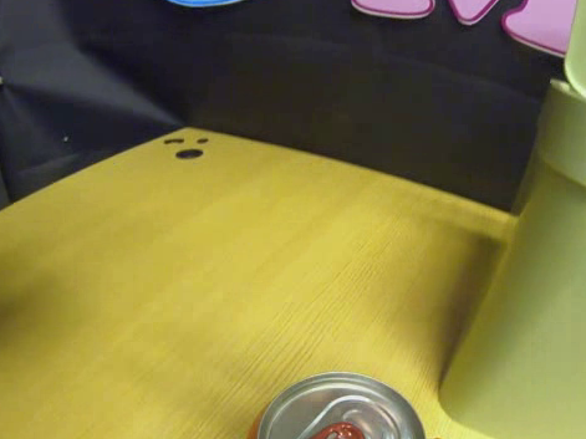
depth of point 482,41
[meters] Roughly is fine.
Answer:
0.45 m or so.
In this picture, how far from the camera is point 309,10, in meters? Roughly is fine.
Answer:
About 0.54 m.
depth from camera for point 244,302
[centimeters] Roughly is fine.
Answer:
Depth: 41 cm.
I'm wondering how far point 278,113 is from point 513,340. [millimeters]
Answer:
My estimate is 625 mm.
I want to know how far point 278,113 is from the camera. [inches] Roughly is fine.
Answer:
That's 29 in.
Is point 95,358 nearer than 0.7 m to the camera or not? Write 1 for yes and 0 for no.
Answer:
1
